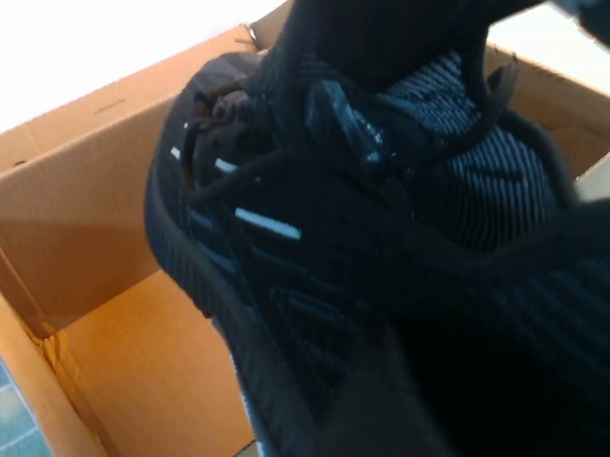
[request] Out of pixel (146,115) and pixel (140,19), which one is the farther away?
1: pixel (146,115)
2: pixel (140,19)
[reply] 2
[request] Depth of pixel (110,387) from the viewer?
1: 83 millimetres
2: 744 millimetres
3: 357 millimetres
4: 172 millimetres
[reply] 3
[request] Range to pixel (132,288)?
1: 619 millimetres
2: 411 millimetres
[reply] 2
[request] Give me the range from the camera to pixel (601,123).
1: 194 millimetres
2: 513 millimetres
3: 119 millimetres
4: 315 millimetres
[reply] 4
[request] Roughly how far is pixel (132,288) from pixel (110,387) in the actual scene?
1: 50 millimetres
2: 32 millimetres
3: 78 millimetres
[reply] 3
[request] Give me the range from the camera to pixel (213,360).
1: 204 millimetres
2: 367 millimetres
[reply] 2
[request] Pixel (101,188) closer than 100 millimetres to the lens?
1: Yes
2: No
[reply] 2
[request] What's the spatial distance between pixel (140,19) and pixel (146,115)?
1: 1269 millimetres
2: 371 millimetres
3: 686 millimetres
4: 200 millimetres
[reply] 4
